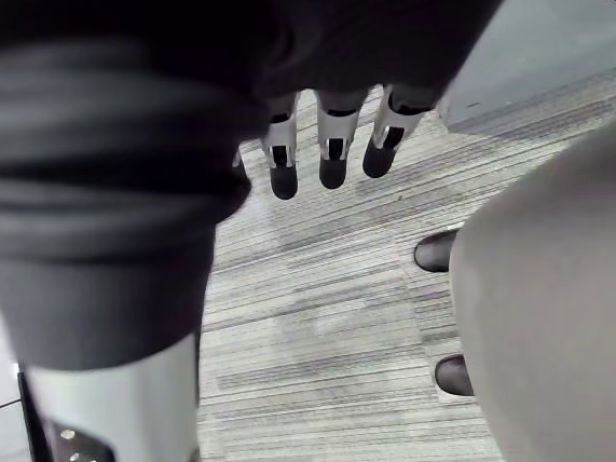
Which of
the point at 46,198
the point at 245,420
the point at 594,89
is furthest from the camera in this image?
the point at 245,420

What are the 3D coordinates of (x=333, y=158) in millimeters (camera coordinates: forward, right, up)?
(184, 14, 40)

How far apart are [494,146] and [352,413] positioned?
0.58 meters

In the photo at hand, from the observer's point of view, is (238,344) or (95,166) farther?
(238,344)

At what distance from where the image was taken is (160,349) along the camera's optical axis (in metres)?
0.05

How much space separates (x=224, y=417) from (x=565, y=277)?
2.633 ft

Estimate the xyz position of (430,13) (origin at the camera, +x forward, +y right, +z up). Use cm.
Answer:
(5.4, 1.9, 3.4)

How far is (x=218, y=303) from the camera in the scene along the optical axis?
0.78m

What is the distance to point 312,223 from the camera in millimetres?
714

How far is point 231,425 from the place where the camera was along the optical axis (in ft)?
2.44

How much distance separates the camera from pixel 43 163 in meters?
0.04

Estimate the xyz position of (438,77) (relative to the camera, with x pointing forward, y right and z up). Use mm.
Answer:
(74, 28, 33)

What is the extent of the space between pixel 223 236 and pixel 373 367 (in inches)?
17.70

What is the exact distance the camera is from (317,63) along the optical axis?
5.7cm

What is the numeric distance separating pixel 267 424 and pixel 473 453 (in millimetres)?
415

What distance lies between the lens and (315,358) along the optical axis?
689 millimetres

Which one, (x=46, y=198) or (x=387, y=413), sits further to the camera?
(x=387, y=413)

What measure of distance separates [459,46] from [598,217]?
12.2cm

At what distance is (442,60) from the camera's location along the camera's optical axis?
0.07 metres

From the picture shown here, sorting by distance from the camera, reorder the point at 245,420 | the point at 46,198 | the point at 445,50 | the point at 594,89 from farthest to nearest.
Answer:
the point at 245,420 → the point at 594,89 → the point at 445,50 → the point at 46,198

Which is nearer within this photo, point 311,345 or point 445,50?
point 445,50

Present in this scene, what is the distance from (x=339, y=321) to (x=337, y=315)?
0.01m

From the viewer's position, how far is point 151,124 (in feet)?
0.13
